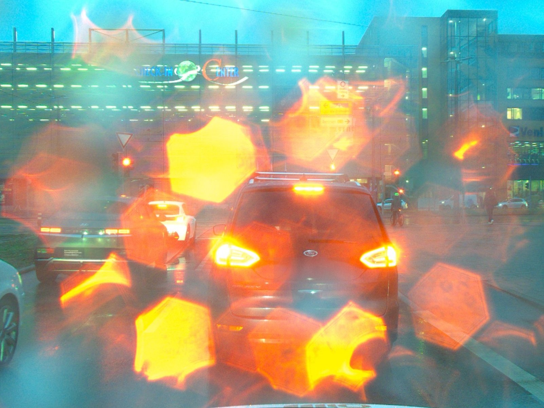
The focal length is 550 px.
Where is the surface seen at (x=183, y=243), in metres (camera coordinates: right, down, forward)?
(-2.86, 1.21, 17.93)

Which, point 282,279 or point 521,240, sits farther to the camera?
point 521,240

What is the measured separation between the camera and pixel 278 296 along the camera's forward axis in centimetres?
468

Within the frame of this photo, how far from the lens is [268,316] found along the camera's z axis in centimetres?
457

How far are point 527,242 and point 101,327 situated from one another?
1254 centimetres

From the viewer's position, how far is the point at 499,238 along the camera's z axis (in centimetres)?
1813

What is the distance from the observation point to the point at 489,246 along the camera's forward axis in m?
15.4

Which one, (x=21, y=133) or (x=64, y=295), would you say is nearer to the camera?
(x=64, y=295)

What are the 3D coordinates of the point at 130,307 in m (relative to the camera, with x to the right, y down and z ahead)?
(-2.48, 1.74, 9.80)

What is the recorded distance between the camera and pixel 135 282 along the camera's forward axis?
10.1m

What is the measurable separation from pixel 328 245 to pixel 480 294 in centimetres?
530

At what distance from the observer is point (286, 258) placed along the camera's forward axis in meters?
4.72

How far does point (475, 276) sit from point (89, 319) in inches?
283

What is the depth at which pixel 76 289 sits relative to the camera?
31.9 ft

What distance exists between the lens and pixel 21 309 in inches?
203

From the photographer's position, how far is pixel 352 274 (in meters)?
4.66

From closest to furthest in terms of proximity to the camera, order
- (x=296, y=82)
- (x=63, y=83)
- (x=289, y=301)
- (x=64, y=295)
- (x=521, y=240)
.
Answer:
(x=289, y=301) < (x=64, y=295) < (x=521, y=240) < (x=296, y=82) < (x=63, y=83)

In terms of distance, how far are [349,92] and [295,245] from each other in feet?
76.2

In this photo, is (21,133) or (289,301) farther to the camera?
(21,133)

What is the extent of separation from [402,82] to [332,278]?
23285 mm

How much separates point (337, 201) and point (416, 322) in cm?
120

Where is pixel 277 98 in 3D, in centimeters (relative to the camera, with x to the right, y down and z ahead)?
(30, -498, 2705)

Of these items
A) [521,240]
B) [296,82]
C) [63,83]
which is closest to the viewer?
[521,240]
